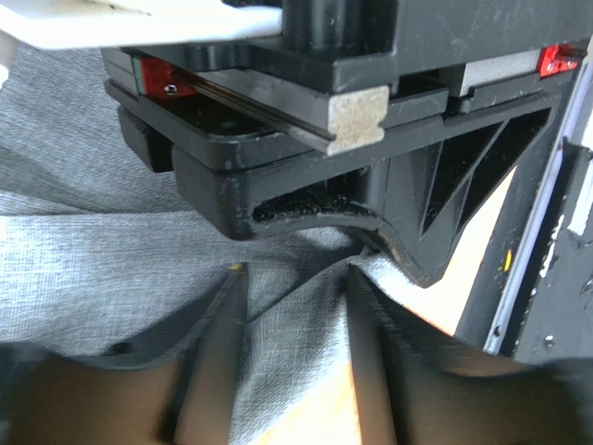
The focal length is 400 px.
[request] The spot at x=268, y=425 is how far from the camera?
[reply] The estimated depth of the spot at x=268, y=425 from the camera is 0.152 m.
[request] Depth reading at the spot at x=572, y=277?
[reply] The estimated depth of the spot at x=572, y=277 from the camera is 0.227 m.
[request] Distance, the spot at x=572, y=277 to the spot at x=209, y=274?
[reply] A straight line from the spot at x=572, y=277 to the spot at x=209, y=274 would be 0.206 m long.
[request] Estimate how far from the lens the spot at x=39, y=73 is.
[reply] From the lens, the spot at x=39, y=73 is about 0.138 m away.
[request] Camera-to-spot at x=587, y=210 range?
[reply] Looking through the camera, the spot at x=587, y=210 is about 0.237 m away.
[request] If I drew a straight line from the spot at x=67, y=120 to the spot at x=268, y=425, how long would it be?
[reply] The spot at x=67, y=120 and the spot at x=268, y=425 sit about 0.134 m from each other.
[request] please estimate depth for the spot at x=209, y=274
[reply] The estimated depth of the spot at x=209, y=274 from the camera is 0.153 m.
